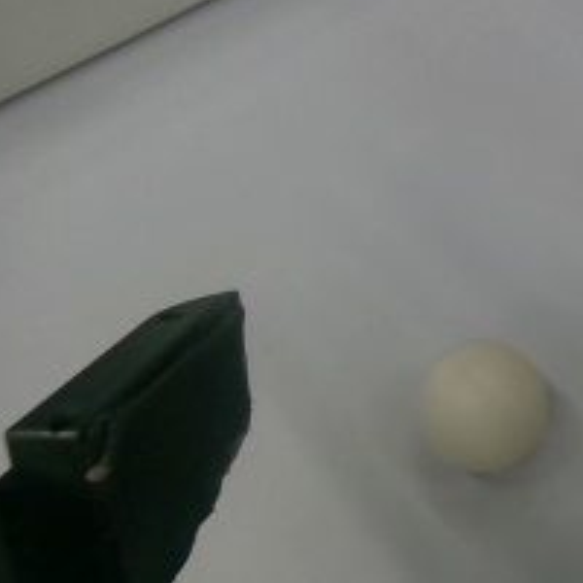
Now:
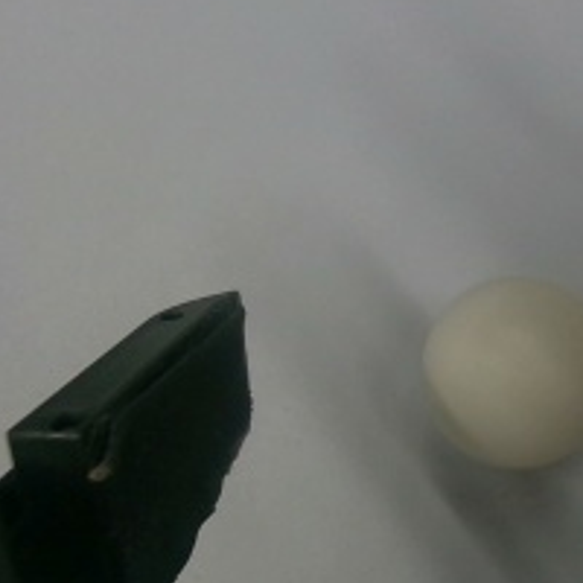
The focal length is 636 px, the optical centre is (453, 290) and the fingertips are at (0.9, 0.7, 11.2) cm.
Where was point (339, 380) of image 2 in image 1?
[343, 417]
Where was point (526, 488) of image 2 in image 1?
[491, 492]
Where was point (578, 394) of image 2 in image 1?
[530, 417]
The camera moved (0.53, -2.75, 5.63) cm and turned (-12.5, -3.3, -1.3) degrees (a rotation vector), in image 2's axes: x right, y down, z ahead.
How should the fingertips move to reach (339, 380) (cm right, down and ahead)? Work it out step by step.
Same point in image 1: (343, 417)
Lens distortion: small
Without the rotation = (343, 417) rotated by (12.5, 3.3, 1.3) degrees = (381, 274)
Shift in y = 274 - 380 = -106 px
Pixels from centre = 274 - 290 = -16 px
Depth = (focal length · move down - pixels from centre · move ahead) / shift = (636 · (-2.75) - (-16) · 5.63) / (-106) = (-1749 - (-90.08)) / (-106) = -1658.92 / (-106) = 15.7 cm
Right of the camera = (x - centre x) · depth / focal length = (339 - 453) · 15.7 / 636 = -2.8 cm
Down from the camera = (y - centre y) · depth / focal length = (380 - 290) · 15.7 / 636 = 2.2 cm
Offset = (right, down, depth) - fingertips = (-2.8, 2.2, 15.7) - (0.9, 0.7, 11.2) = (-3.7, 1.5, 4.5) cm
Between the fingers? no
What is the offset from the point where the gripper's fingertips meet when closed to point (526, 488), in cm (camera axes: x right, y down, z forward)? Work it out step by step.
Same point in image 1: (491, 492)
Lens distortion: small
Without the rotation = (491, 492) rotated by (12.5, 3.3, 1.3) degrees = (523, 349)
Shift in y = 349 - 488 = -139 px
Pixels from centre = 349 - 290 = 59 px
Depth = (focal length · move down - pixels from centre · move ahead) / shift = (636 · (-2.75) - 59 · 5.63) / (-139) = (-1749 - 332.17) / (-139) = -2081.17 / (-139) = 15.0 cm
Right of the camera = (x - centre x) · depth / focal length = (526 - 453) · 15.0 / 636 = 1.7 cm
Down from the camera = (y - centre y) · depth / focal length = (488 - 290) · 15.0 / 636 = 4.7 cm
Offset = (right, down, depth) - fingertips = (1.7, 4.7, 15.0) - (0.9, 0.7, 11.2) = (0.8, 4.0, 3.8) cm
Between the fingers? no
